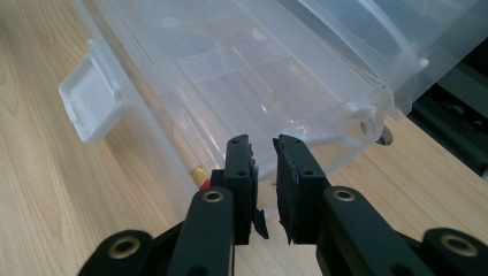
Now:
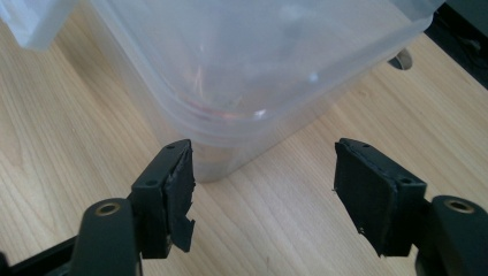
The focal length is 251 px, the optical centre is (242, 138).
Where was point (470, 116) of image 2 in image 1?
[449, 187]
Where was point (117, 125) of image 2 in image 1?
[141, 199]
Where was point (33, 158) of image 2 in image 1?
[70, 228]
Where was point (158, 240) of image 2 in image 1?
on the gripper
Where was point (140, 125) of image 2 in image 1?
[161, 199]
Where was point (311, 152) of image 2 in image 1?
hidden
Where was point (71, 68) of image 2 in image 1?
[107, 149]
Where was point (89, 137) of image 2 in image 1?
[117, 209]
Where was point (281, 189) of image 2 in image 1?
[281, 257]
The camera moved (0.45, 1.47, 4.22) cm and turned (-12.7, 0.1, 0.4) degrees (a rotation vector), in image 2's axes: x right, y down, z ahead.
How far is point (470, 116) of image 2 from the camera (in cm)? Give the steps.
Match in image 1: (449, 187)
Lens distortion: small
With the camera's turn undone = (449, 187) rotated by (12.7, -0.1, -0.4) degrees = (445, 129)
Shift in x = 445 − 470 = -25 px
Pixels from centre = 445 − 242 = 203 px
Depth = (focal length × move right − pixels from centre × move ahead) ÷ shift = (251 × 0.45 − 203 × 4.22) ÷ (-25) = (112.95 − 856.66) ÷ (-25) = -743.71 ÷ (-25) = 29.7 cm
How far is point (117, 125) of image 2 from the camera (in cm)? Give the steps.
Match in image 1: (141, 199)
Lens distortion: small
With the camera's turn undone = (141, 199) rotated by (12.7, -0.1, -0.4) degrees = (144, 143)
Shift in x = 144 − 117 = 27 px
Pixels from centre = 144 − 242 = -98 px
Depth = (focal length × move right − pixels from centre × move ahead) ÷ shift = (251 × 0.45 − (-98) × 4.22) ÷ 27 = (112.95 − (-413.56)) ÷ 27 = 526.51 ÷ 27 = 19.5 cm
